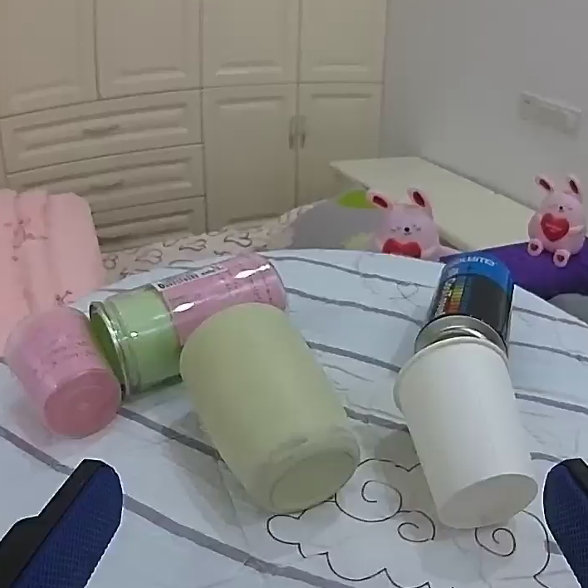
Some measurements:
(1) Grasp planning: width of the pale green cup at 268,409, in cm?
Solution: 7.0 centimetres.
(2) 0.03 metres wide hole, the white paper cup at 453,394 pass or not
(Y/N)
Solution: N.
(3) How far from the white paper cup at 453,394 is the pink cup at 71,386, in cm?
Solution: 21.8 centimetres.
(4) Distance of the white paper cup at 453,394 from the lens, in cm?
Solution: 26.1 centimetres.
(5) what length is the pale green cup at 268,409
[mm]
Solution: 119 millimetres.
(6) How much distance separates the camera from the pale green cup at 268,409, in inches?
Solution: 9.8 inches.
